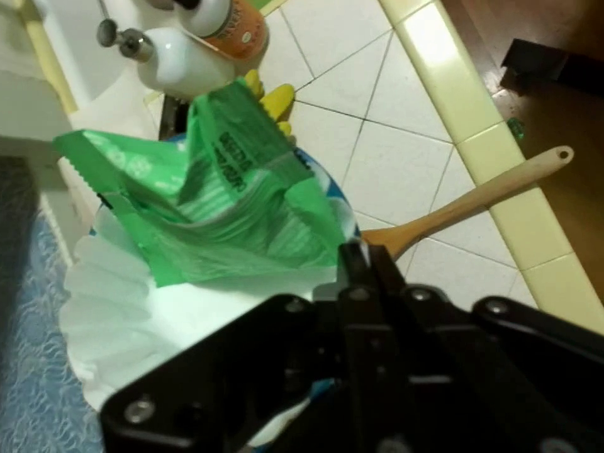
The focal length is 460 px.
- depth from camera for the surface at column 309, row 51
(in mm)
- The depth is 575 mm.
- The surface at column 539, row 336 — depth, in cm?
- The surface at column 539, row 336 sits about 11.1 cm away.
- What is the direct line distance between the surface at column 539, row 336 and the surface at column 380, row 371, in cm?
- Just about 4.5 cm.
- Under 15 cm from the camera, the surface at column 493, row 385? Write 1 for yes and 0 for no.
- 1
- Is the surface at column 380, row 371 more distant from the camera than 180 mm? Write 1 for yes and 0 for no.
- 0
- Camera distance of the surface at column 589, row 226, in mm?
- That's 1238 mm.
